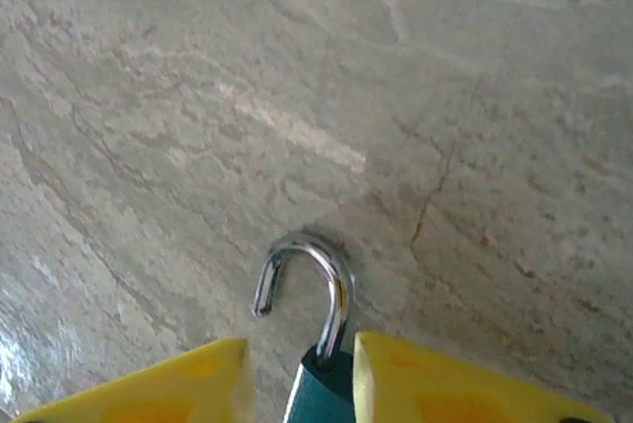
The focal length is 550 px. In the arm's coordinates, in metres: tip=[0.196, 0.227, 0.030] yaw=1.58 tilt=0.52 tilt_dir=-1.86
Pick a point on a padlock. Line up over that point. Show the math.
Padlock: pixel (318, 415)
Where the gripper would land: (343, 314)
Offset right in the image ≈ -0.002 m
Offset up in the image ≈ -0.019 m
Image right, in the arm's axes = (cos(yaw), sin(yaw)) = (cos(1.58), sin(1.58)) = (-0.009, 1.000)
Image up, in the arm's axes = (-sin(yaw), cos(yaw)) = (-1.000, -0.009)
Move = offset right * image right + offset up * image up = -0.002 * (-0.009, 1.000) + (-0.019) * (-1.000, -0.009) = (0.019, -0.002) m
Goal = tip + move = (0.196, 0.227) + (0.019, -0.002) = (0.215, 0.225) m
Length of the move = sqrt(0.019^2 + (-0.002)^2) = 0.019 m
Lined up already (within 0.02 m)? 0.019 < 0.02, so yes
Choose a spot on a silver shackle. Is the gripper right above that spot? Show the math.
Silver shackle: pixel (329, 269)
Where the gripper would land: (343, 314)
Offset right in the image ≈ -0.003 m
Offset up in the image ≈ 0.009 m
Image right, in the arm's axes = (cos(yaw), sin(yaw)) = (cos(1.58), sin(1.58)) = (-0.009, 1.000)
Image up, in the arm's axes = (-sin(yaw), cos(yaw)) = (-1.000, -0.009)
Move = offset right * image right + offset up * image up = -0.003 * (-0.009, 1.000) + 0.009 * (-1.000, -0.009) = (-0.009, -0.003) m
Goal = tip + move = (0.196, 0.227) + (-0.009, -0.003) = (0.187, 0.224) m
Length of the move = sqrt((-0.009)^2 + (-0.003)^2) = 0.009 m
Lined up (within 0.02 m)? 0.009 < 0.02, so yes
